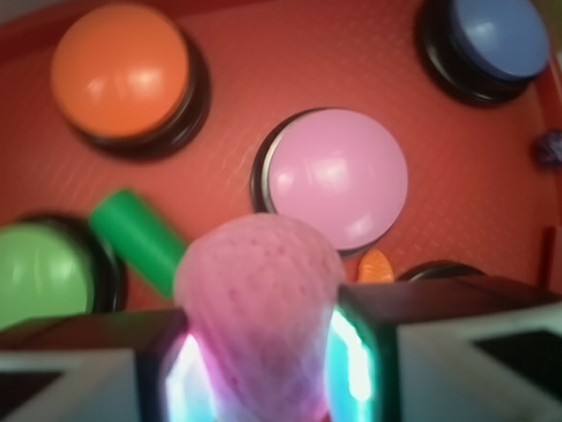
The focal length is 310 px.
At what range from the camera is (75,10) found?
0.17 meters

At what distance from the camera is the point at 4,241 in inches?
5.72

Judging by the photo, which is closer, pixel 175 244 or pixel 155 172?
pixel 175 244

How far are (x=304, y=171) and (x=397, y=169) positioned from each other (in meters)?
0.05

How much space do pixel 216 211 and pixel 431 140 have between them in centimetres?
14.1

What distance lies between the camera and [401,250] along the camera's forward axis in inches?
7.69

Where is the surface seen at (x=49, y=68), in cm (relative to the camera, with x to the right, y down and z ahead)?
(-14.2, -8.9, 17.6)

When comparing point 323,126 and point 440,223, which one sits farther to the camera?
point 440,223

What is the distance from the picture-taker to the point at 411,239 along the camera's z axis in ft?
0.64

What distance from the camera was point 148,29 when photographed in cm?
15.0

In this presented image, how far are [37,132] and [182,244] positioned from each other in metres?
0.12

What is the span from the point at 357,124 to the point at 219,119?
0.265 ft

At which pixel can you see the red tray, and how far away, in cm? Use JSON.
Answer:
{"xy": [263, 65], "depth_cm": 18.9}

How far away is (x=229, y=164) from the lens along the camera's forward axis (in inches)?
7.33

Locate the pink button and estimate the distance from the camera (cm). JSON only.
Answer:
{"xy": [335, 176], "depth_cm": 15.7}

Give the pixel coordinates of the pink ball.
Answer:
(260, 319)

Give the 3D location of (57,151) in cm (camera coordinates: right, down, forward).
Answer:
(-13.4, -3.6, 17.6)

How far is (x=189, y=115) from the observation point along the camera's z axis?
0.17 meters

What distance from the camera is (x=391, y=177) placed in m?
0.16
